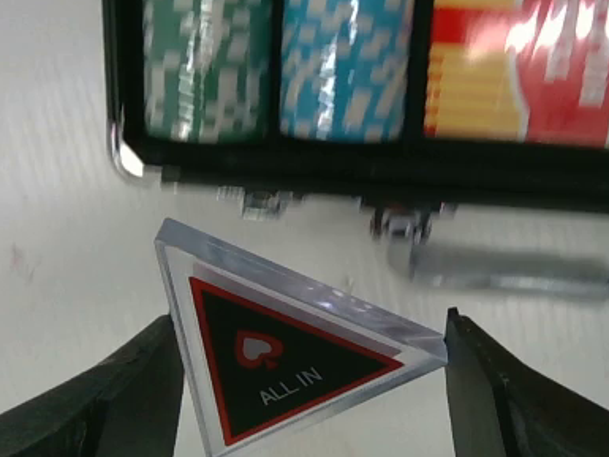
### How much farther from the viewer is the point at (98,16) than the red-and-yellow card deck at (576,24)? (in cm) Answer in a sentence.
The point at (98,16) is 4.7 centimetres farther back.

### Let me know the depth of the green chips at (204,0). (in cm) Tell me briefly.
Around 18.0 centimetres.

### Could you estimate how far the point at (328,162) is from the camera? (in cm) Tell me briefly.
19.4 centimetres.

